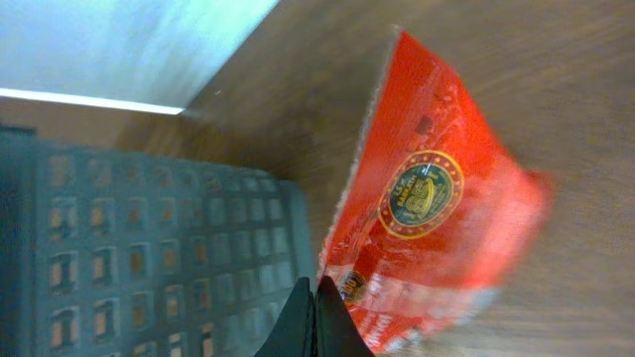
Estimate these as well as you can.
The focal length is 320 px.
Would you say the spot at (x=341, y=331) is behind the spot at (x=196, y=209), depth-wise, from the camera's view? Yes or no?
Answer:
no
How far back from the lens is the spot at (x=219, y=278)? A rough figure will do.
Answer:
29 centimetres
How far into the scene is the spot at (x=246, y=293), counting from the camera? A rough figure will do.
Answer:
30 centimetres
Would you say the spot at (x=145, y=264) or the spot at (x=174, y=15) is farther from the camera?
Answer:
the spot at (x=174, y=15)
How far are the spot at (x=145, y=264) and the spot at (x=174, y=15) from each other? A rough figure will do.
Answer:
36 centimetres
What depth does the camera see the spot at (x=549, y=195) at? A rough figure will do.
Answer:
20 centimetres
Between the spot at (x=219, y=278) and the spot at (x=341, y=331), what's the distance? A rough figure will do.
Answer:
25 centimetres
